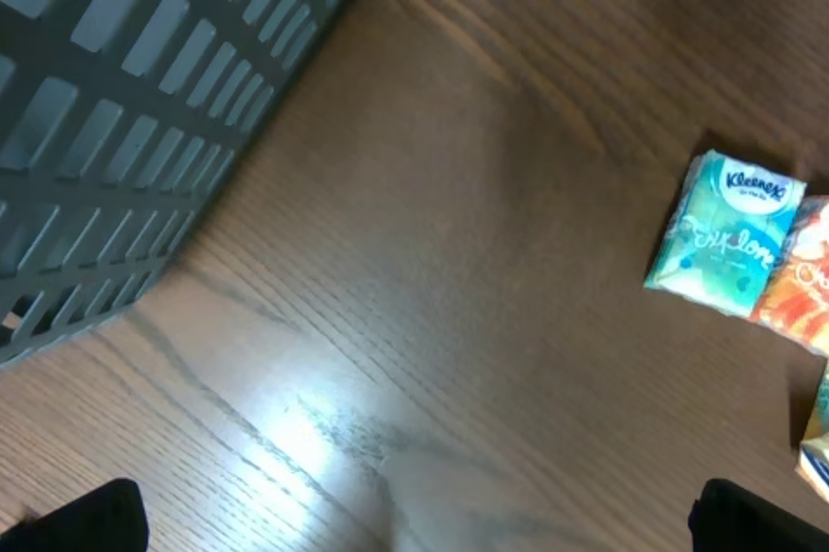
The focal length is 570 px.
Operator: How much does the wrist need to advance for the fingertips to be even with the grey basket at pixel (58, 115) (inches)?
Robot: Estimated 3.5in.
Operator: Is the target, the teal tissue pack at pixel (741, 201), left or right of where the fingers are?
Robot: It's right for the teal tissue pack at pixel (741, 201).
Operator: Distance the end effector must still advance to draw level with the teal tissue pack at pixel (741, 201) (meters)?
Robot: 0.208m ahead.
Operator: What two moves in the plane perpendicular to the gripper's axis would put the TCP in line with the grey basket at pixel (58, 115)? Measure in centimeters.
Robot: The sideways and vertical offset from the gripper's axis to the grey basket at pixel (58, 115) is 9.5cm left and 5.4cm up.
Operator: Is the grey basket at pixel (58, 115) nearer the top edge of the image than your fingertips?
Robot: Yes.
